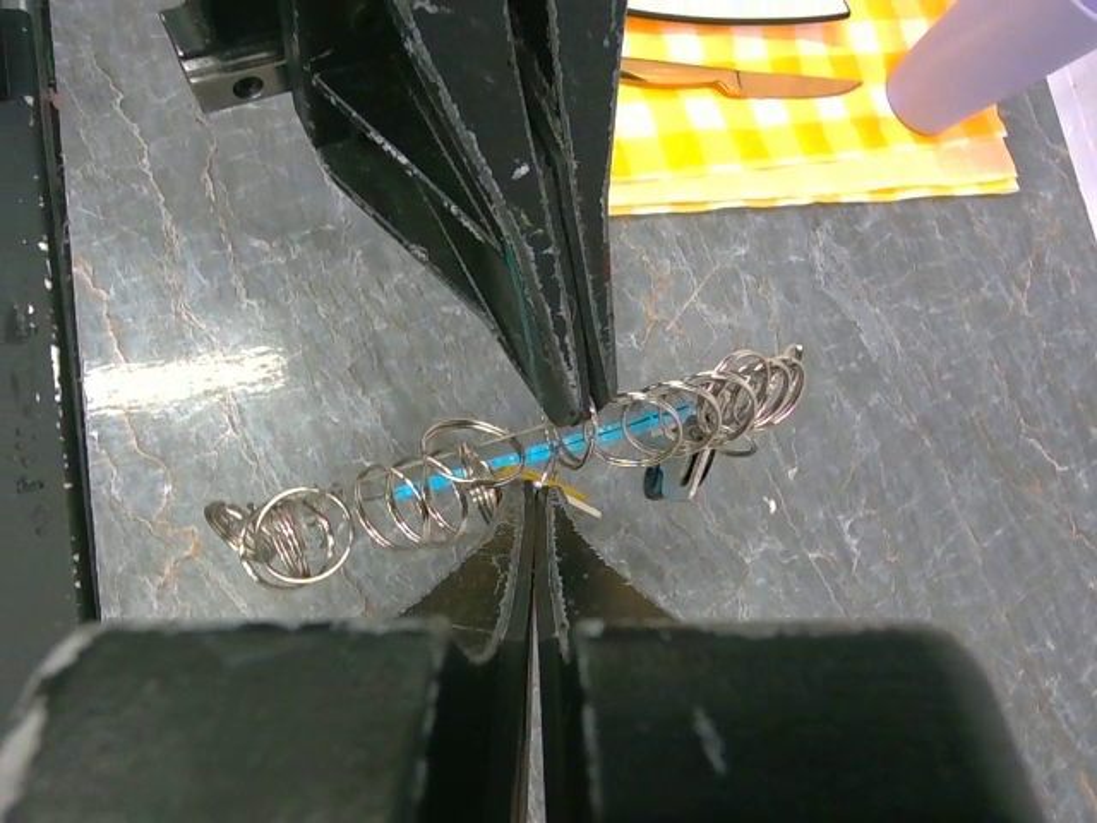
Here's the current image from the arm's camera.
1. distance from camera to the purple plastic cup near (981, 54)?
16.4 inches
